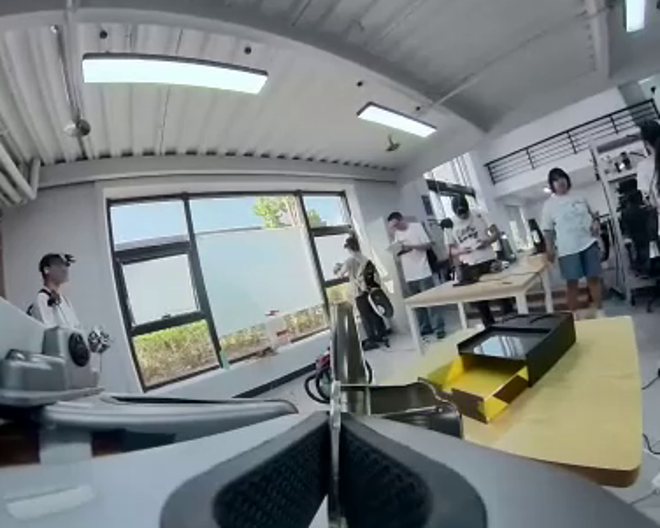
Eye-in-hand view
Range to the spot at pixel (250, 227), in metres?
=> about 9.149 metres
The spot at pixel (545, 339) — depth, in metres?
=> about 1.180 metres
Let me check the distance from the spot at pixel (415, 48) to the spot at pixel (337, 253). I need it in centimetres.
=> about 759.3 centimetres
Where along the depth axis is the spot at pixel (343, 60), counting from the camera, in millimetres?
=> about 4746 millimetres
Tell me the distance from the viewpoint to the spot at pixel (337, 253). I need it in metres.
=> about 11.026 metres
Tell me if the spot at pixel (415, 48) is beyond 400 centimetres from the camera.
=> yes
